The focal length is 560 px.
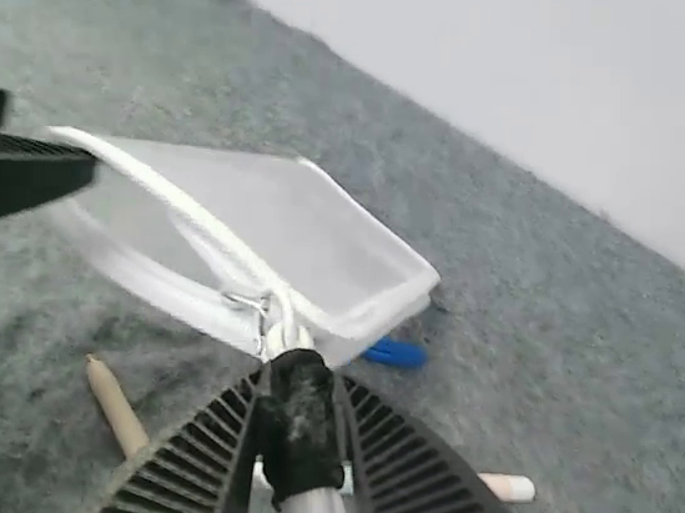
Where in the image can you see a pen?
[509, 487]

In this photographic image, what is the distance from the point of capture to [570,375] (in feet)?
1.20

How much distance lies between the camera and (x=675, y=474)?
33.6 cm

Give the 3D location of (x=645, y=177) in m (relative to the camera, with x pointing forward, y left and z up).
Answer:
(0.523, -0.280, 0.072)

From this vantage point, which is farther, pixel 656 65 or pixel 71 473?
pixel 656 65

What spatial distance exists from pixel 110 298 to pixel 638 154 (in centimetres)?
46.2

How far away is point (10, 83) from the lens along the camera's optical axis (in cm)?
39.6

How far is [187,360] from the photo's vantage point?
0.29m

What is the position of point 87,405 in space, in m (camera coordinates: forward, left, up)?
(0.267, 0.121, -0.070)

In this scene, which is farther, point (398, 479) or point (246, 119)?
point (246, 119)

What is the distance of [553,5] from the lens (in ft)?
1.58

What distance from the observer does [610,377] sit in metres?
0.38

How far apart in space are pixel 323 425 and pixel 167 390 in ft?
0.63

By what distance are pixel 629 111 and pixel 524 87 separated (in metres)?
0.09

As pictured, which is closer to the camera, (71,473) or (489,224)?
(71,473)

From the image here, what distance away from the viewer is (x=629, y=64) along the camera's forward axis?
0.48 metres

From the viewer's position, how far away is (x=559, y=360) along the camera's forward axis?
372 mm

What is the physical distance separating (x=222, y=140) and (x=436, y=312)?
20.5cm
